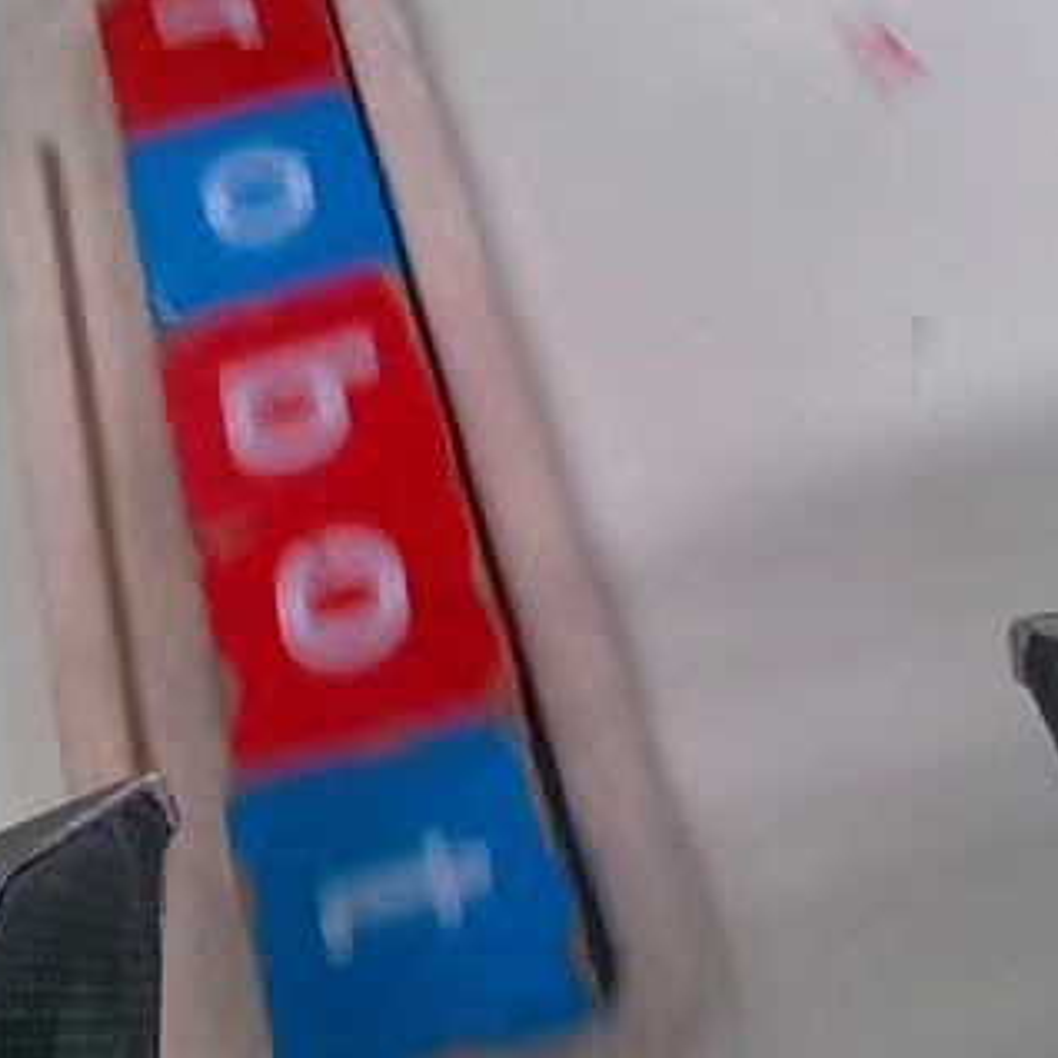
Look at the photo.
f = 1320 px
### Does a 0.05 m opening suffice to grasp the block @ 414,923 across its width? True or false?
true

